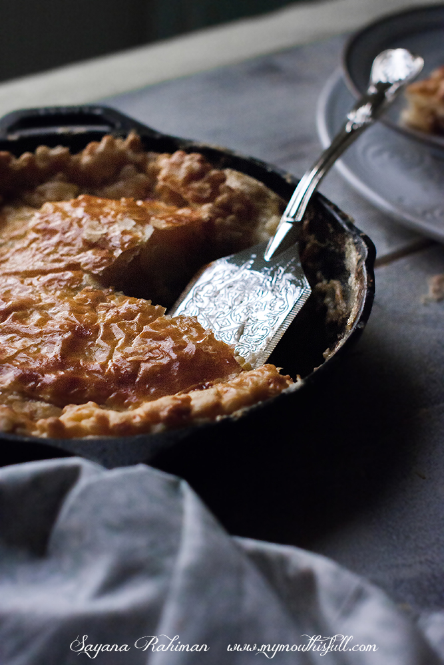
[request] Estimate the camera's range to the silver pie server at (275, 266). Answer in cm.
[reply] 53.9
